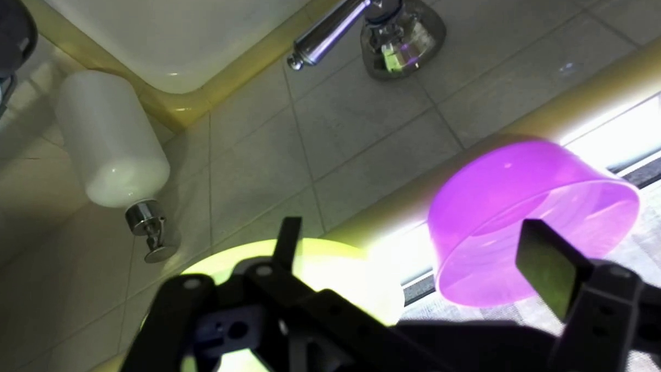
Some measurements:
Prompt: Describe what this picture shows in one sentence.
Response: A black gripper is near a pink-purple bowl and a bright yellow-green object on a tiled counter, with a white pump bottle, a chrome faucet handle and part of a white sink behind them.

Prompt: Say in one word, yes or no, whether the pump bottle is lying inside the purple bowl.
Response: No

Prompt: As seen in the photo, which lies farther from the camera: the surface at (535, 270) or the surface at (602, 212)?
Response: the surface at (602, 212)

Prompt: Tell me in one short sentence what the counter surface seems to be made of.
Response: It seems to be made of grey tiles.

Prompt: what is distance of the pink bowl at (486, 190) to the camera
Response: 21.0 centimeters

